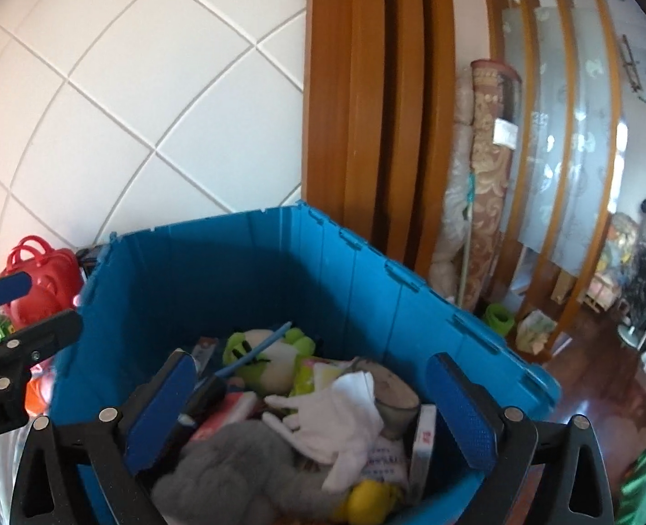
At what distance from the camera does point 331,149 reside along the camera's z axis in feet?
2.42

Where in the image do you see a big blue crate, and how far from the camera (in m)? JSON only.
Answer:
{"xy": [352, 279], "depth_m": 0.424}

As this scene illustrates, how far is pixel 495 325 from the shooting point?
104.4cm

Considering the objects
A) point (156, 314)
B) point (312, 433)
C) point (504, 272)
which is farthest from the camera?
point (504, 272)

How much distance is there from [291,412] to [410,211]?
29.23 inches

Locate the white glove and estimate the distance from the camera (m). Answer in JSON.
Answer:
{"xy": [338, 416], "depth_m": 0.261}

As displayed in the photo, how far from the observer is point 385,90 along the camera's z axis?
70.1 cm

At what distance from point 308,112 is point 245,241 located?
39.0 cm

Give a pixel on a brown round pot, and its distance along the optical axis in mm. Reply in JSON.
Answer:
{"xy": [397, 400], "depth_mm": 283}

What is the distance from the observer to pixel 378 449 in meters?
0.25

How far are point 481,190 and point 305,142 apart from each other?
66.5 cm

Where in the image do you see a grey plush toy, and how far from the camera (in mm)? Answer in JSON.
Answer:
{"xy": [236, 467], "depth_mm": 173}

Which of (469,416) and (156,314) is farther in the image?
(156,314)

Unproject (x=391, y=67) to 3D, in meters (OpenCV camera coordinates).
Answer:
(0.207, -0.577, 0.665)

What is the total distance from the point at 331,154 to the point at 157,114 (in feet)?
1.70

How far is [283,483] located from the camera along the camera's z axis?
181 mm

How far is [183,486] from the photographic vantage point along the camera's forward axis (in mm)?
150

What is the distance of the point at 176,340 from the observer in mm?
559

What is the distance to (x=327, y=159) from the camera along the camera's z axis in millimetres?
749

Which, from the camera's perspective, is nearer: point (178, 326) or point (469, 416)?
point (469, 416)

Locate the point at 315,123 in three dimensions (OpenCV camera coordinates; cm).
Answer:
(-1.6, -37.5, 69.2)
